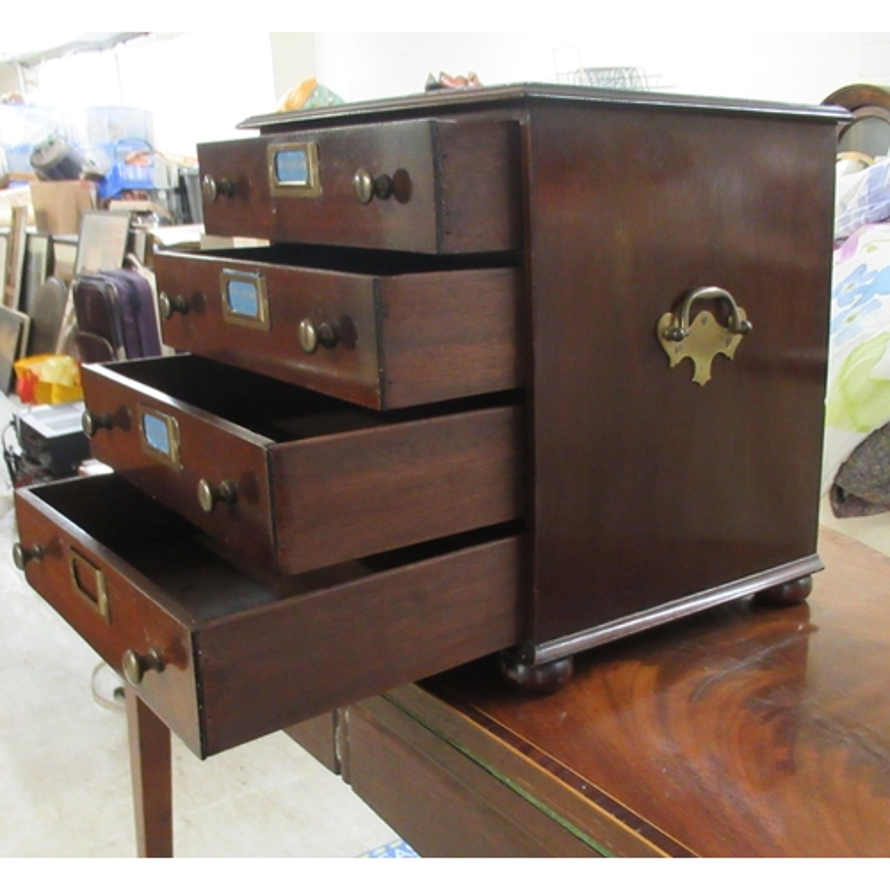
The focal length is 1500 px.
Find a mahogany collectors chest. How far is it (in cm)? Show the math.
Pixel: (458, 399)
Opposite edges: (52, 598), (828, 207)
Size in pixels = sqrt((828 - 52)^2 + (598 - 207)^2) = 869 px
Physical size: about 55.0 cm
Distance = focal length * physical size / size in pixels = 1500 * 55.0 / 869 = 94.9 cm
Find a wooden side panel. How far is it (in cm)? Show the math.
Pixel: (614, 380)
Opposite edges: (652, 604), (695, 113)
Size in pixels = sqrt((695 - 652)^2 + (604 - 113)^2) = 493 px
Physical size: about 32.0 cm
Distance = focal length * physical size / size in pixels = 1500 * 32.0 / 493 = 97.4 cm
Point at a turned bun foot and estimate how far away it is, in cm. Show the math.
Pixel: (536, 673)
Opposite edges: (501, 670), (570, 677)
Size in pixels = sqrt((570 - 501)^2 + (677 - 670)^2) = 69 px
Physical size: about 4.5 cm
Distance = focal length * physical size / size in pixels = 1500 * 4.5 / 69 = 97.8 cm
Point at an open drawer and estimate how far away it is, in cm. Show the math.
Pixel: (255, 622)
Opposite edges: (27, 579), (511, 643)
Size in pixels = sqrt((511 - 27)^2 + (643 - 579)^2) = 488 px
Physical size: about 30.1 cm
Distance = focal length * physical size / size in pixels = 1500 * 30.1 / 488 = 92.5 cm
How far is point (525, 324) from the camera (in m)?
0.914
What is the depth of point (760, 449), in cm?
104.2
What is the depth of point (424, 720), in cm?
101.0
